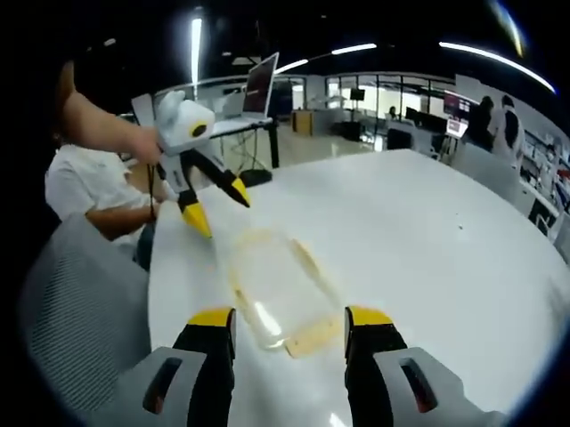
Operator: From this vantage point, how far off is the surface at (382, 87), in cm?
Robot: 370.6 centimetres.
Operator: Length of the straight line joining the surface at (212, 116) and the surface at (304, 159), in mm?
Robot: 2916 millimetres.
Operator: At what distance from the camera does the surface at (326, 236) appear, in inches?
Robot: 12.2 inches.
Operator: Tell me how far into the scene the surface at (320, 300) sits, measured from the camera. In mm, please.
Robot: 213 millimetres.
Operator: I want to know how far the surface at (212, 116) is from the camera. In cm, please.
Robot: 21.1 centimetres.
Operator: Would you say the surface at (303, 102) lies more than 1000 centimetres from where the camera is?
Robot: No.
